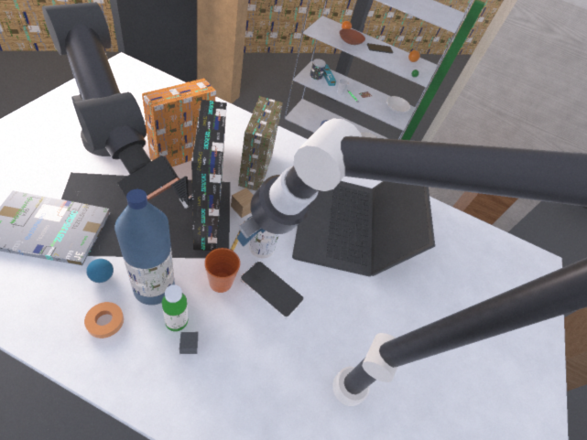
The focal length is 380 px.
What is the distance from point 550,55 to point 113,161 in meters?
1.85

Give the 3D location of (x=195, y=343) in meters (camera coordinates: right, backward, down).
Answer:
(-0.195, -0.767, 0.246)

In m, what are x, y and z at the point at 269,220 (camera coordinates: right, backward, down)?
(-0.030, -0.487, 0.001)

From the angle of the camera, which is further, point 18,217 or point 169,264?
point 18,217

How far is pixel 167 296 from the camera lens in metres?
0.71

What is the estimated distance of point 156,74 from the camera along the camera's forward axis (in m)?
1.33

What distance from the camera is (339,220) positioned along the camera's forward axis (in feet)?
3.49

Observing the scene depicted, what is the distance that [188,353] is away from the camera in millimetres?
781

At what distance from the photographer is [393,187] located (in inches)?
42.39

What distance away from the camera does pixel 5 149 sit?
3.312ft

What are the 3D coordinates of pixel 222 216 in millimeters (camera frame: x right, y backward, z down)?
(-186, -1011, -10)

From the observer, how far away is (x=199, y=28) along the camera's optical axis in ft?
7.98

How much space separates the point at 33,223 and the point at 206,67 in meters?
2.03

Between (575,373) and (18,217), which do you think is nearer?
(18,217)

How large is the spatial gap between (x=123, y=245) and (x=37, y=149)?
22.96 inches

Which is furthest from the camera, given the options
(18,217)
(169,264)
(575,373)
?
(575,373)

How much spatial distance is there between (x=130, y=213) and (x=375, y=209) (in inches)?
27.18

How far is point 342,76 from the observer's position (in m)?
2.68

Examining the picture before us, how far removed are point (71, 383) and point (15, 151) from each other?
0.65 metres

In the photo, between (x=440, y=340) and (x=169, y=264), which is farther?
(x=169, y=264)

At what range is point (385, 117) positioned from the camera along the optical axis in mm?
2469

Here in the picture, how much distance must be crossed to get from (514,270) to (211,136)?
0.92 meters

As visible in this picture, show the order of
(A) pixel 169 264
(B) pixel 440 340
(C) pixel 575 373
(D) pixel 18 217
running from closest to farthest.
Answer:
(B) pixel 440 340
(A) pixel 169 264
(D) pixel 18 217
(C) pixel 575 373
